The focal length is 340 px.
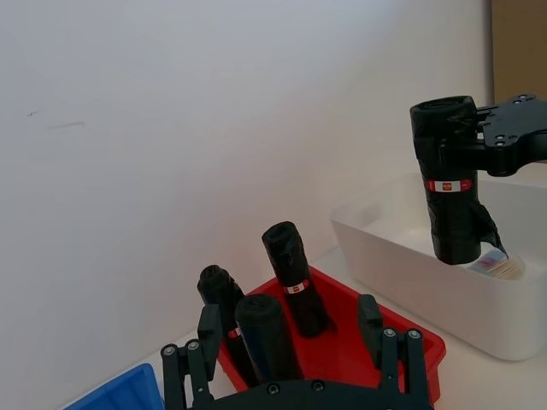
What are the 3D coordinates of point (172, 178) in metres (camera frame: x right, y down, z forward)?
(-0.146, -0.031, 0.481)

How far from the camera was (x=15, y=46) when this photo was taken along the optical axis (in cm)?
37.4

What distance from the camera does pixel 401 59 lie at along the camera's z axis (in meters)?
0.636

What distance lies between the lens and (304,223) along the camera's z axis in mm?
607

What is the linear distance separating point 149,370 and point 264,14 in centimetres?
50.4

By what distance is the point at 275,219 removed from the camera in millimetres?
575

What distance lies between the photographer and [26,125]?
39.0 centimetres

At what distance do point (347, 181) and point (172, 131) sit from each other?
33.0 cm

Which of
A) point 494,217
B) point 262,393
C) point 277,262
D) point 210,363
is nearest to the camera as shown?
point 262,393

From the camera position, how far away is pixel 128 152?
0.447 metres

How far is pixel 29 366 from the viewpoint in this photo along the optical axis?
43.4cm

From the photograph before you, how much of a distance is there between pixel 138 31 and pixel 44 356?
443 mm

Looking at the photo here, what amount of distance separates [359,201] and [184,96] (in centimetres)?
31.8

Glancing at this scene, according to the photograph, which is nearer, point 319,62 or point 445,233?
point 445,233

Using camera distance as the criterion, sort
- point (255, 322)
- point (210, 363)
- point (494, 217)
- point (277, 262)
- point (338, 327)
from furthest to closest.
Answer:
point (494, 217) → point (338, 327) → point (277, 262) → point (255, 322) → point (210, 363)

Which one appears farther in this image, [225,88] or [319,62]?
[319,62]

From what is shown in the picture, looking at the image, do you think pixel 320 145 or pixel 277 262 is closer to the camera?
pixel 277 262

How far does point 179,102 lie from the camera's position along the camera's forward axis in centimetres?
46.7

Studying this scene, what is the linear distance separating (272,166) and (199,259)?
0.616 ft

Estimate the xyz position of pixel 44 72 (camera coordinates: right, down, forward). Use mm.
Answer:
(-269, -150, 389)

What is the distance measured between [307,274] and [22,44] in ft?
1.387

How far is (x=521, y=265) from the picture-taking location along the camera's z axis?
0.445m

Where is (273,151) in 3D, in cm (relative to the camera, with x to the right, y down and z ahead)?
(-0.3, -7.9, 54.9)
